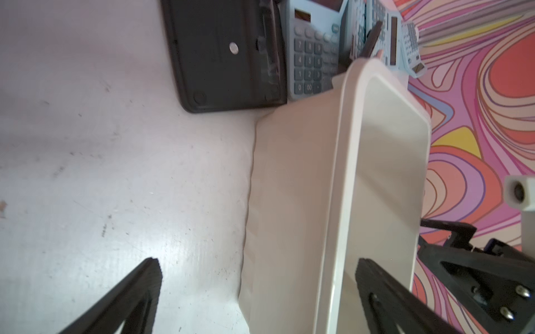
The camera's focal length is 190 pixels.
The end effector points straight at the calculator seen at (311, 19) after shifting 5.9cm right and 13.9cm up.
The estimated depth of the calculator seen at (311, 19) from the camera is 25.8cm.
